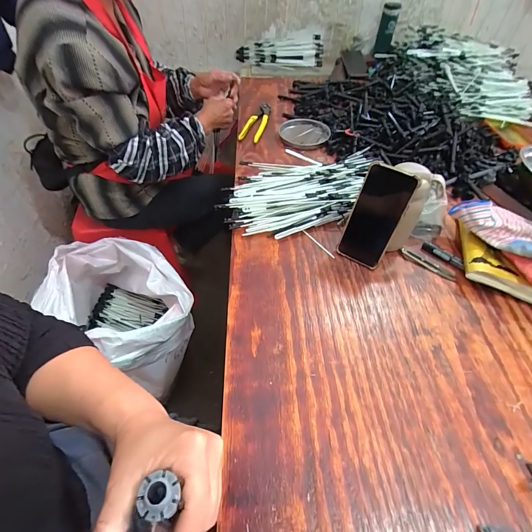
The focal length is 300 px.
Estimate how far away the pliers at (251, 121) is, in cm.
83.0
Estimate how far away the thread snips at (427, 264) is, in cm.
53.4
